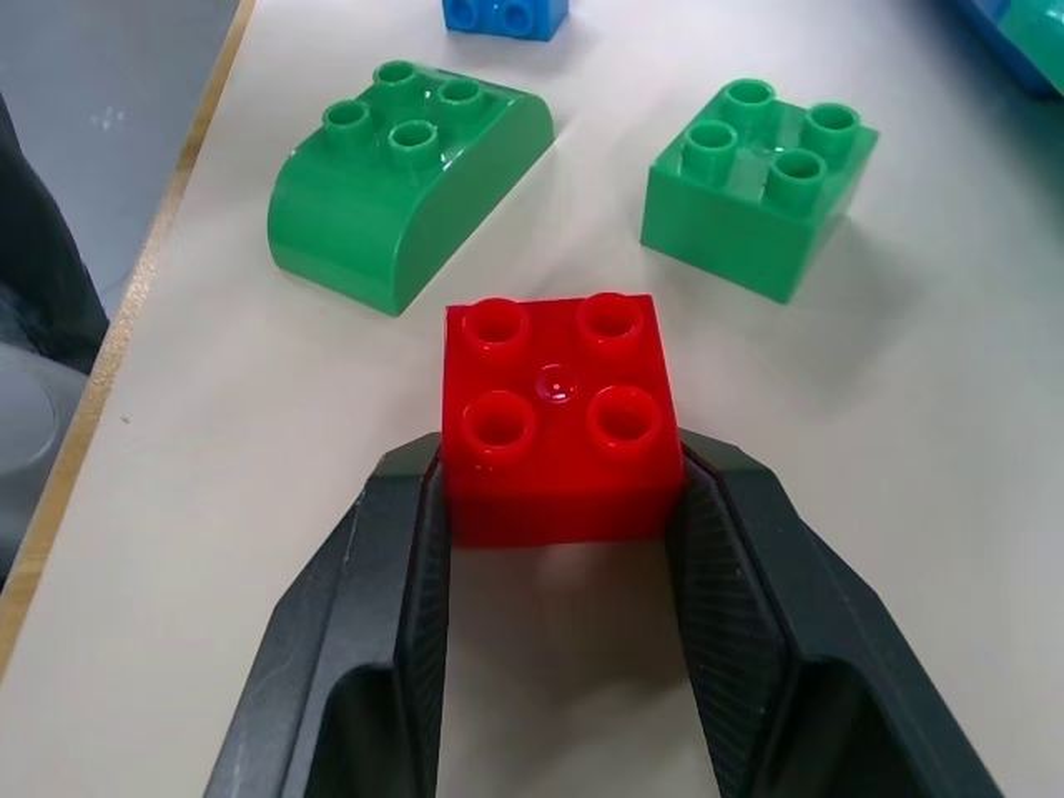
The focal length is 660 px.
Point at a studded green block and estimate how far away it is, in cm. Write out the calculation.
Position in the image: (752, 187)
Endpoints: (713, 272), (784, 104)
Span in pixels = sqrt((784 - 713)^2 + (272 - 104)^2) = 182 px
Real span: about 3.4 cm
Distance from the camera = focal length * real span / span in pixels = 660 * 3.4 / 182 = 12.3 cm
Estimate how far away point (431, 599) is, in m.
0.069
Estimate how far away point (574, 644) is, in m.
0.087
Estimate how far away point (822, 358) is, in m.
0.109
